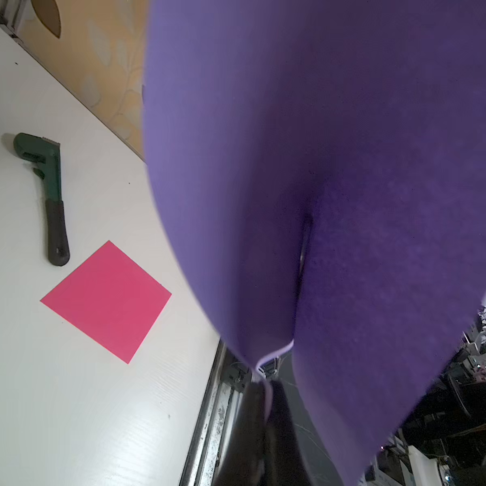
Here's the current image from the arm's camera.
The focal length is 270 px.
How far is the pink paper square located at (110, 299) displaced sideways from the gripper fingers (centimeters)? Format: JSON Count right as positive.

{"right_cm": -24.7}

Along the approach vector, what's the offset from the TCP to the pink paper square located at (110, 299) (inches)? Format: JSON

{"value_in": 11.3}

